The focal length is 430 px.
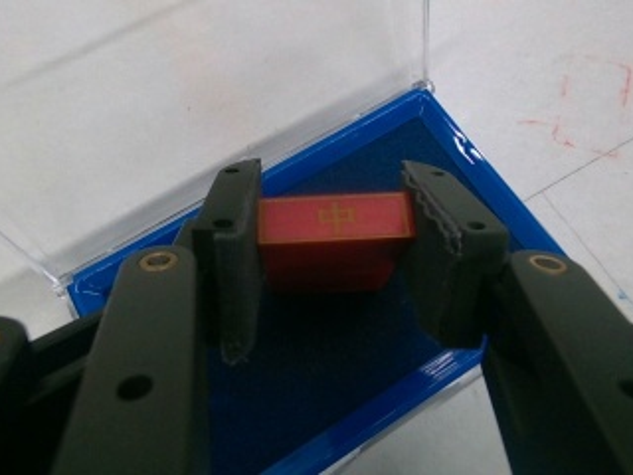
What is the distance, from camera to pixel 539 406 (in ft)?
0.21

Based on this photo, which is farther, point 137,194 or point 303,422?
point 137,194

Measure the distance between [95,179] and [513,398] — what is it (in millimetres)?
148

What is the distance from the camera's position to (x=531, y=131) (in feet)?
0.54

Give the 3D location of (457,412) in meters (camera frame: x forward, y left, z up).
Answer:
(0.130, -0.042, -0.053)

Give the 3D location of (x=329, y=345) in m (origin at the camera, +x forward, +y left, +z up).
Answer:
(0.122, -0.004, -0.031)

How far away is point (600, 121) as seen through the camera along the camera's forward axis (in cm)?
16.5

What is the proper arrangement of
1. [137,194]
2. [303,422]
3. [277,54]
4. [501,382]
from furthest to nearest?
[277,54], [137,194], [303,422], [501,382]

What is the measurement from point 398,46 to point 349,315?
0.12 metres

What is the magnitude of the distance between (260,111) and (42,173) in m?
0.08

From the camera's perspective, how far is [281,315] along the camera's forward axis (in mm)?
125

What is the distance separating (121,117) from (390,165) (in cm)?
10.4

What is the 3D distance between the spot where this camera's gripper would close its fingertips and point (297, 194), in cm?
3.4

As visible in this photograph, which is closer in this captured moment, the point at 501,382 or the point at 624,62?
the point at 501,382

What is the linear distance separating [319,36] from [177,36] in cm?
5.9

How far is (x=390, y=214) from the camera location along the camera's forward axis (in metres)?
0.09

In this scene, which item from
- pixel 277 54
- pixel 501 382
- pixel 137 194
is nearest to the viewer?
pixel 501 382

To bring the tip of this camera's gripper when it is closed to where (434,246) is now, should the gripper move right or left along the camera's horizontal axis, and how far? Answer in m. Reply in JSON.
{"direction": "right", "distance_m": 0.022}

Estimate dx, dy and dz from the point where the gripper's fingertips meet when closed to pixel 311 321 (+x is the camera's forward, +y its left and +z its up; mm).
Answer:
(17, 2, -29)

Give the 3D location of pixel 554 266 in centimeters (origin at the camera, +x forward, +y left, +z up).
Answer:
(7.9, -4.3, -0.5)

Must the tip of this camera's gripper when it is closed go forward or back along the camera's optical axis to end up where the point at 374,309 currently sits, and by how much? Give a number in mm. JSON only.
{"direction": "forward", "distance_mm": 18}

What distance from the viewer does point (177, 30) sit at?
0.18 m

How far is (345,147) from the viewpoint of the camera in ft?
0.46

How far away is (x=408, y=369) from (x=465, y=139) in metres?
0.08

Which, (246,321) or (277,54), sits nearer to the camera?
(246,321)

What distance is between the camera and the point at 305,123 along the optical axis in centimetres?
16.3

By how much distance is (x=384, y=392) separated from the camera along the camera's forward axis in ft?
0.39
